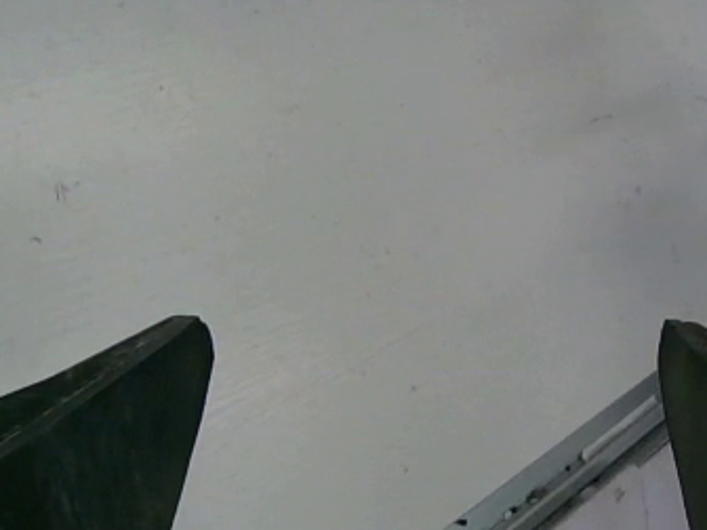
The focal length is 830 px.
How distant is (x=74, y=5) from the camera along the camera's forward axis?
1.062 ft

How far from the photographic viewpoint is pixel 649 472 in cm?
47.1

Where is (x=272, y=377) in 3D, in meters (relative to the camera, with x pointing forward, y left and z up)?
(0.355, 0.033, -0.047)

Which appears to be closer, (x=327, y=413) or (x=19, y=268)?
(x=19, y=268)

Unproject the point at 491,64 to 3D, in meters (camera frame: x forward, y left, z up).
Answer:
(0.434, -0.074, 0.107)

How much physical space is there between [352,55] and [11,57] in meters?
0.146

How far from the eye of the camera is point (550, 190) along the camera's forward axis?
0.451 metres

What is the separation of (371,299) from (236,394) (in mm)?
76

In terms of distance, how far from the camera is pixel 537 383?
1.427 ft

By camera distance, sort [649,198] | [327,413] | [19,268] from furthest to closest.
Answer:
1. [649,198]
2. [327,413]
3. [19,268]

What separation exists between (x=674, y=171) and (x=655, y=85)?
0.187 feet

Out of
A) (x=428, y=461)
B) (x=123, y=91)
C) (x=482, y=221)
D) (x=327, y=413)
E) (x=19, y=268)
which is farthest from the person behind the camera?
(x=482, y=221)

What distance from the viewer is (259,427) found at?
351 mm

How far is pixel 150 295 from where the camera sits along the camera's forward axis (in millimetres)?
331

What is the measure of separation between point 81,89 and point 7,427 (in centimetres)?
24.8

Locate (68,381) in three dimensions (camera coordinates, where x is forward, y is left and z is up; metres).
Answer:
(0.114, 0.037, -0.015)

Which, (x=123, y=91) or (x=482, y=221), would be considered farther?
(x=482, y=221)

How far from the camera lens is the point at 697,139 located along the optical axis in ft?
1.733

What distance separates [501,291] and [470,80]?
0.111 m

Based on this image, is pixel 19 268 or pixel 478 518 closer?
pixel 19 268

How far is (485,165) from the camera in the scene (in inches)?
16.80

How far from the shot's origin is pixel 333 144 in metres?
0.379

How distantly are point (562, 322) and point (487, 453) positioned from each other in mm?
86
